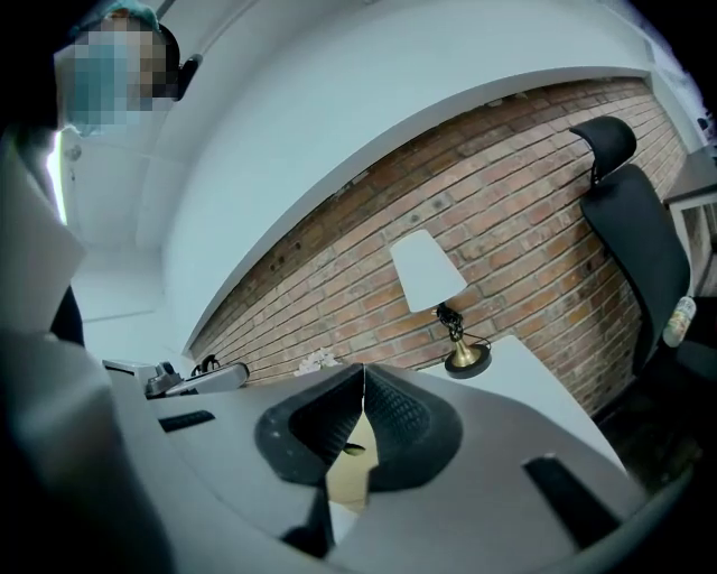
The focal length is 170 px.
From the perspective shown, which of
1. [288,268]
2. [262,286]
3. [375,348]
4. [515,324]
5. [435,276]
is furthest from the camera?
[262,286]

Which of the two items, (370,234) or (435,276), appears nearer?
(435,276)

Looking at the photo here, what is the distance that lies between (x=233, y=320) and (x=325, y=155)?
1.12 meters

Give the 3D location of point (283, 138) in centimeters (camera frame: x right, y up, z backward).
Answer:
(-32.6, 59.0, -53.3)

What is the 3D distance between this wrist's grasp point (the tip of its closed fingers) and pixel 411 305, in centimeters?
33.9

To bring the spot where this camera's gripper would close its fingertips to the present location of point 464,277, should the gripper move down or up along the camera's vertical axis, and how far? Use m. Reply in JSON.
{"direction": "up", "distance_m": 0.069}

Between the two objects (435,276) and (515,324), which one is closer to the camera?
(435,276)

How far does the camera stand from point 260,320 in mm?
843

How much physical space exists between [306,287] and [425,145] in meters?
0.71

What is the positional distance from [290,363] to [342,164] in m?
0.89

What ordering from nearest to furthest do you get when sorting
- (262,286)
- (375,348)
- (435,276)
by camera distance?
(435,276) < (375,348) < (262,286)

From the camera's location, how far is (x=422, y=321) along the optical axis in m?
0.53

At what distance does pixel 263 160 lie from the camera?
0.58 metres

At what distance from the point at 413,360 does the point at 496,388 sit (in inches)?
11.91

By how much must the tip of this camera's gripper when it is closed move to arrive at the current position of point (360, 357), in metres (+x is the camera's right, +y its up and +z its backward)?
(-0.007, -0.233, -0.518)

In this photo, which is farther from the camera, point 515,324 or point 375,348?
point 375,348

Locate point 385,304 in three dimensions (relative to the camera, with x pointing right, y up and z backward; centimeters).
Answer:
(7.5, -7.4, -57.4)

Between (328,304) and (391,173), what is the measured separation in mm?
540

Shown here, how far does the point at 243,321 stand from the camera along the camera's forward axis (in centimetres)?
91.8

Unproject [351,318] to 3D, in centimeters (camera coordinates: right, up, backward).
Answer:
(-4.7, -13.5, -62.7)

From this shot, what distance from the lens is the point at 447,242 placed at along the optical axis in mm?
486

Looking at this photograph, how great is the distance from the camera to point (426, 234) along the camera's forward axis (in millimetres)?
394

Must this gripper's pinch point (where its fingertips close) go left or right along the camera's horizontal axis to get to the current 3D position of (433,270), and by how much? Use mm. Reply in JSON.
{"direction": "right", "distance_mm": 166}

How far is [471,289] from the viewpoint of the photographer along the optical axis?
46.9 cm

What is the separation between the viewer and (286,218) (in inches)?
22.49

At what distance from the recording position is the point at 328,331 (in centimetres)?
66.9

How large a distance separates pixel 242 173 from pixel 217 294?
0.67m
